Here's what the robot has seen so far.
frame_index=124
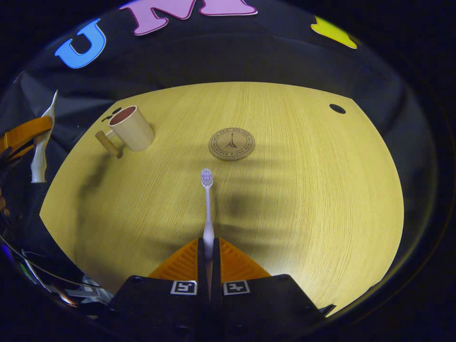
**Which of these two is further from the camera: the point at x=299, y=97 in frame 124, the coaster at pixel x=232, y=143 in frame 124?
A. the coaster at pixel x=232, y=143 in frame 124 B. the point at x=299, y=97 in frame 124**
B

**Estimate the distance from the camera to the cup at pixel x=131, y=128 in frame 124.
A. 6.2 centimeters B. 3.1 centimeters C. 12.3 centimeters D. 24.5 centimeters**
D

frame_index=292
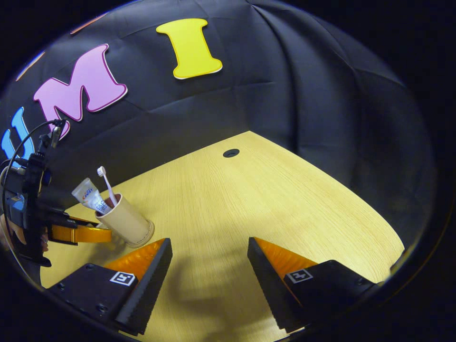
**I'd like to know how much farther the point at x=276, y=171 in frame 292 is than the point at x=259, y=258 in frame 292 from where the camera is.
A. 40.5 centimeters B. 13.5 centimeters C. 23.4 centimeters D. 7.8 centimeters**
C

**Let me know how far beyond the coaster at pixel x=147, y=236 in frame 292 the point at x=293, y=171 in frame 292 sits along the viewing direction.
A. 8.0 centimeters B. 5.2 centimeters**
A

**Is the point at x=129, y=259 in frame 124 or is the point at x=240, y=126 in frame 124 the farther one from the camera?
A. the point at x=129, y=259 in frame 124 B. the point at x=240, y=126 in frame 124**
B

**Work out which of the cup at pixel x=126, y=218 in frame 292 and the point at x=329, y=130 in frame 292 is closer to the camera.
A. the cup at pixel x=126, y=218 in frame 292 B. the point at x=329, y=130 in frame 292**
A

